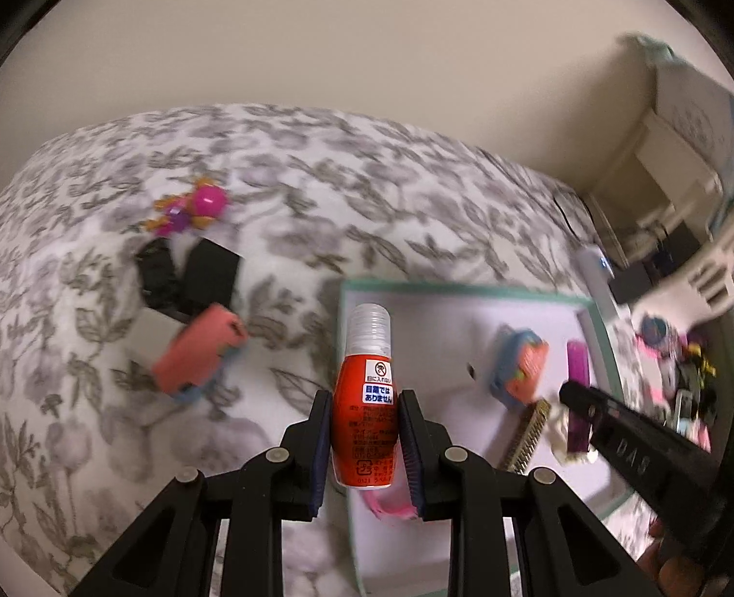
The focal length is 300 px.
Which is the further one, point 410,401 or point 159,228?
point 159,228

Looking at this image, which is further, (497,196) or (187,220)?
(497,196)

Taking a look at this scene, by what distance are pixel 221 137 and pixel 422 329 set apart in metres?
0.369

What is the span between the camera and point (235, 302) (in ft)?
0.730

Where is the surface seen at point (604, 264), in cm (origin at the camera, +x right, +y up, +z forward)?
(34.0, 5.8, 32.6)

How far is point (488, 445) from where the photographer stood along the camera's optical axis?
20.0 cm

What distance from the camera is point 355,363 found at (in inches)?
4.48

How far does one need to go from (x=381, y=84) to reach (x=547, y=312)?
41.2cm

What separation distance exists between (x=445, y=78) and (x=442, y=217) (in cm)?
27.9

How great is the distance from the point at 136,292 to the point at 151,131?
337 mm

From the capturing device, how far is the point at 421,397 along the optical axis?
21.1 cm

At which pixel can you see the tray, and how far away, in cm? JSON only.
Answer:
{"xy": [600, 324], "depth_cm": 26.6}

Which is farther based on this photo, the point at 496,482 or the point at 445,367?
the point at 445,367

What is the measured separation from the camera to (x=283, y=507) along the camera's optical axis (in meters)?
0.060

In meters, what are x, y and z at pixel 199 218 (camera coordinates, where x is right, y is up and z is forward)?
(-0.157, 0.079, 0.243)

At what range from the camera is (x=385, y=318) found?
5.17 inches

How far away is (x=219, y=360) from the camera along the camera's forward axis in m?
0.180

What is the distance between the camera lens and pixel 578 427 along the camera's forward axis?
0.143m

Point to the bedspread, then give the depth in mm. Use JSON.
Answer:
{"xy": [315, 184], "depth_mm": 305}

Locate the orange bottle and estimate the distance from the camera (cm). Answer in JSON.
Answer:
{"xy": [363, 393], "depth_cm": 10.7}
